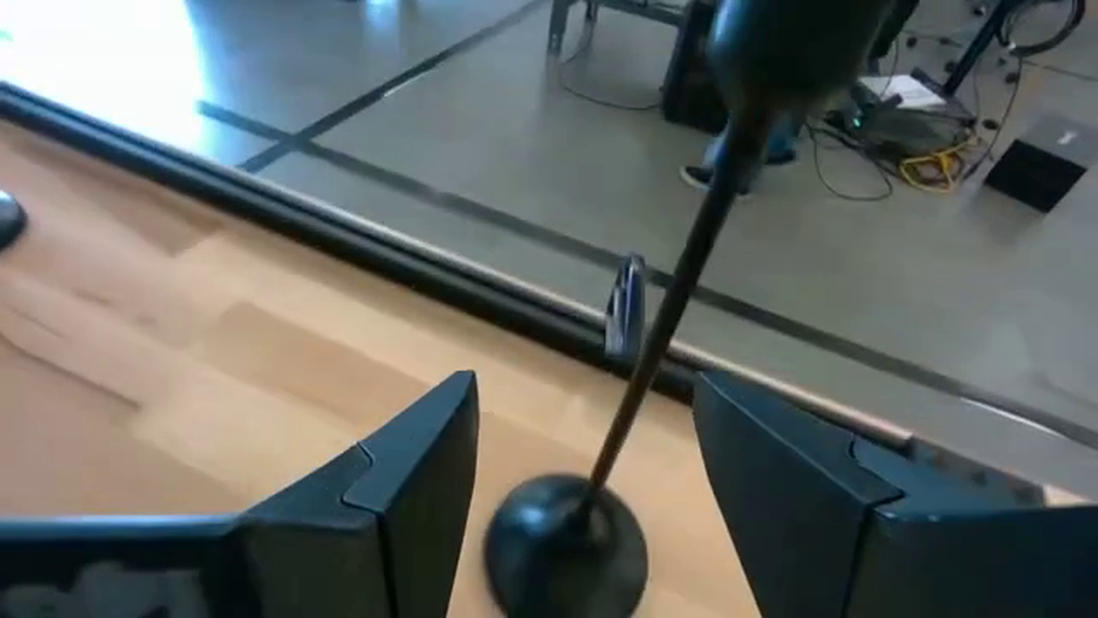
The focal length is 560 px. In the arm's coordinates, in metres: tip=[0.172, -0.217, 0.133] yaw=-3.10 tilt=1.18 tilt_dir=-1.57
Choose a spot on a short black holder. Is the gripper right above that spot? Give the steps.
Short black holder: at (567, 555)
Spot straight below the gripper: below the image
Error right in the image: about 0.010 m
Error up in the image: about 0.027 m
Image right, in the arm's axes = (cos(yaw), sin(yaw)) = (cos(-3.10), sin(-3.10)) = (-0.999, -0.042)
Image up, in the arm's axes = (-sin(yaw), cos(yaw)) = (0.042, -0.999)
Move = error right * image right + error up * image up = 0.010 * (-0.999, -0.042) + 0.027 * (0.042, -0.999) = (-0.009, -0.027) m
New position = tip + move = (0.172, -0.217) + (-0.009, -0.027) = (0.163, -0.244) m
Distance to move = sqrt((-0.009)^2 + (-0.027)^2) = 0.028 m
Lined up (within 0.02 m)? 0.028 >= 0.02, so no
